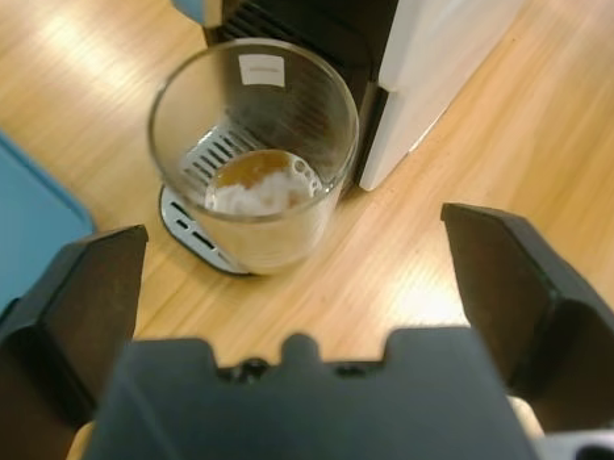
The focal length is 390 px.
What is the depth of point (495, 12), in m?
0.19
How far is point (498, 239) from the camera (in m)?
0.09
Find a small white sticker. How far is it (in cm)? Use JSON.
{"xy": [262, 71], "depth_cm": 15.1}
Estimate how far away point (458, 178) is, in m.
0.25
